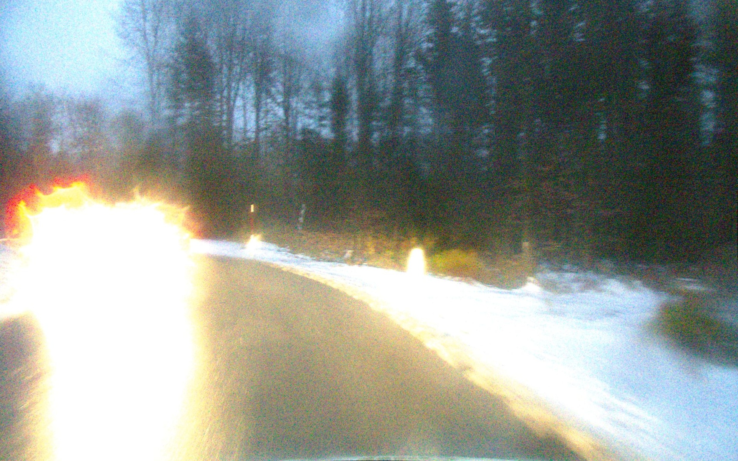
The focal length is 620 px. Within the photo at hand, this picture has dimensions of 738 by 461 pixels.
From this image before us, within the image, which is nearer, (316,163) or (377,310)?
(377,310)

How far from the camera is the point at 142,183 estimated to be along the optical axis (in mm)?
53884

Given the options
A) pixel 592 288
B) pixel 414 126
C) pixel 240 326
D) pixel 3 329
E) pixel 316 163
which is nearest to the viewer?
pixel 240 326

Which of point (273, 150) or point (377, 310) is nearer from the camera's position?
point (377, 310)

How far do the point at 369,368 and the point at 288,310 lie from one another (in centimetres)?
474

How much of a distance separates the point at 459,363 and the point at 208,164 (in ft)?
131

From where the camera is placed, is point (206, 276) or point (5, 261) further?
point (206, 276)

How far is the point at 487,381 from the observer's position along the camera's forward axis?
6.01m

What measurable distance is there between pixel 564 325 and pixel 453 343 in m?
4.82

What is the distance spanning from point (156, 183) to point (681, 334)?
5060 cm

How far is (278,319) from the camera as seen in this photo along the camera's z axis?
10.3 metres

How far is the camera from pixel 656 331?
10467mm

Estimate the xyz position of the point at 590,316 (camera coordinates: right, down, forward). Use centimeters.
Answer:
(456, 182, 1311)

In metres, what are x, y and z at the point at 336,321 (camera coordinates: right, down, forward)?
(-0.63, 1.47, 10.07)

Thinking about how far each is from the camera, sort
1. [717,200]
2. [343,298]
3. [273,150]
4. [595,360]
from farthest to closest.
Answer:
[273,150] → [717,200] → [343,298] → [595,360]

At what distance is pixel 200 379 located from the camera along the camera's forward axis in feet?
21.5

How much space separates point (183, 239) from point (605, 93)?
21.2m

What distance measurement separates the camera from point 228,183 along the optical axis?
48.2m

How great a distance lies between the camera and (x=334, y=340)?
28.5ft

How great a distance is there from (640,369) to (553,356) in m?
1.38

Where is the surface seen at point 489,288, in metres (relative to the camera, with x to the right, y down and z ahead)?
(3.38, 1.74, 18.40)

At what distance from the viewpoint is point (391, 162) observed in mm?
51090

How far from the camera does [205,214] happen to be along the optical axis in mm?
43240
